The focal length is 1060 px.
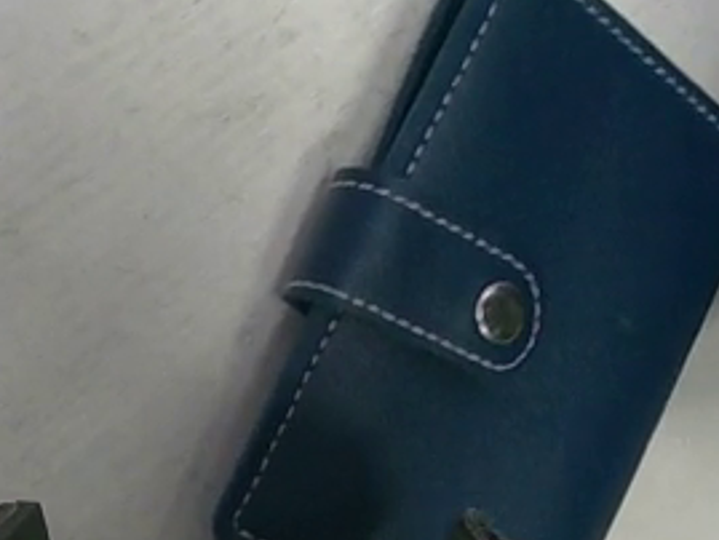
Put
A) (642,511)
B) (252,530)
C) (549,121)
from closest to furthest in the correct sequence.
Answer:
(252,530), (549,121), (642,511)

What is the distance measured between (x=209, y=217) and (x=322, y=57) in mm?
31

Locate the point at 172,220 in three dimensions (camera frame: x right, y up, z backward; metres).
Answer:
(-0.028, 0.007, -0.159)

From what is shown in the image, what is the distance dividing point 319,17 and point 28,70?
0.047 metres

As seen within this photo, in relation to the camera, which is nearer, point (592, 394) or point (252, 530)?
point (252, 530)

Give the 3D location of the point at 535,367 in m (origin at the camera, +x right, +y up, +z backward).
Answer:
(0.029, -0.016, -0.177)

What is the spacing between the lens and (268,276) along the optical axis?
0.168 m

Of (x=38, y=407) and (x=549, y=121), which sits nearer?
(x=38, y=407)

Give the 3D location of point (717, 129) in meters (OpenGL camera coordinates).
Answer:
(0.062, 0.024, -0.193)

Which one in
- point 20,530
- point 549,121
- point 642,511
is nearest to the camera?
point 20,530

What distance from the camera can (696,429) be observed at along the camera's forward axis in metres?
0.224

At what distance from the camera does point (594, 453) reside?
0.609ft

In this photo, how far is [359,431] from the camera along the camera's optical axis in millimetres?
161

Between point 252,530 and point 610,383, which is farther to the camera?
point 610,383

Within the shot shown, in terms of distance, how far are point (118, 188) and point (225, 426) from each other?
4.1 cm

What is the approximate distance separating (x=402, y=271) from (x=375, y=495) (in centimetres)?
3.5

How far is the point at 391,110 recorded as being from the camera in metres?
0.178

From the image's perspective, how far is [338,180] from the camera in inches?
6.41

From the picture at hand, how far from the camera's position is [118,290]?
0.509ft

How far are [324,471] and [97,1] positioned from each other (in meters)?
0.075

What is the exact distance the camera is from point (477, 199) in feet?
0.552

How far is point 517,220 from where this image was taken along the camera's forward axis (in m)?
0.172

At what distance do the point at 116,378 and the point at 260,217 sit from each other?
3.4 cm
